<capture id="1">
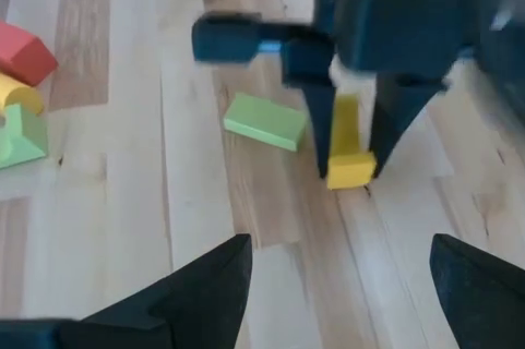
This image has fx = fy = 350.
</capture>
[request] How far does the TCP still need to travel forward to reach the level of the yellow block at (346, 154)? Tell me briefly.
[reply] About 14 cm along the axis.
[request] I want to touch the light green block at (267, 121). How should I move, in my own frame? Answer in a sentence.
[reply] Head 5 cm left, 1 cm up and 18 cm forward.
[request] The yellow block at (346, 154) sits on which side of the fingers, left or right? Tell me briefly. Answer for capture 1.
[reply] From what I can see, right.
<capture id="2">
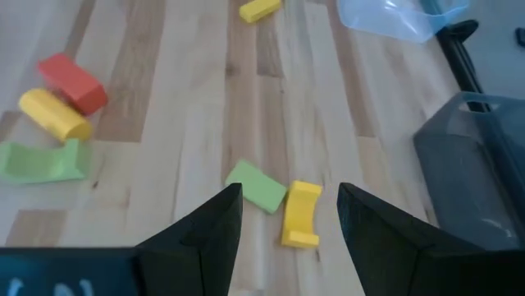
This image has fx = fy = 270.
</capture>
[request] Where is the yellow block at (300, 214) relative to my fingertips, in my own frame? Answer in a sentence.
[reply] The yellow block at (300, 214) is 2 cm right, 10 cm down and 14 cm forward.
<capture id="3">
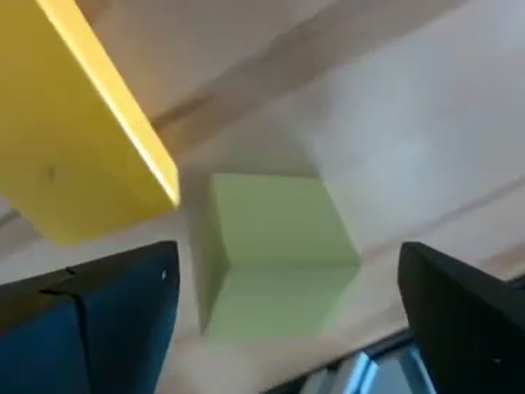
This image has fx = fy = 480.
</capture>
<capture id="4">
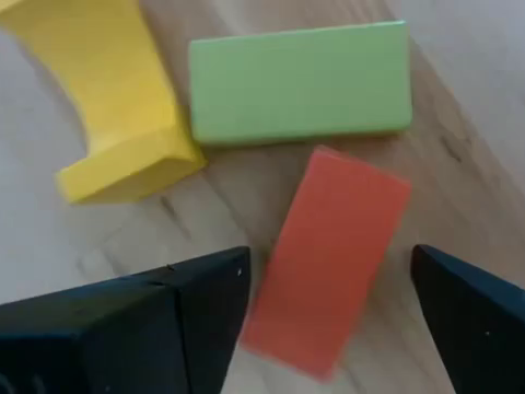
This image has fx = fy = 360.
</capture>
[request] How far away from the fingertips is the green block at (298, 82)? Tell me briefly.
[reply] About 5 cm.
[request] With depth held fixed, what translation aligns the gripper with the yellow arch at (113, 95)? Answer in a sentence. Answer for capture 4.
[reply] Jog 6 cm left and 5 cm up.
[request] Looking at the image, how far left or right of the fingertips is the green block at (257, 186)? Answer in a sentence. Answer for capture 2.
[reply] That's 2 cm left.
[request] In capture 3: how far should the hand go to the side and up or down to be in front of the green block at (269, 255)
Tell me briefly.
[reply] Roughly 1 cm left and 1 cm up.
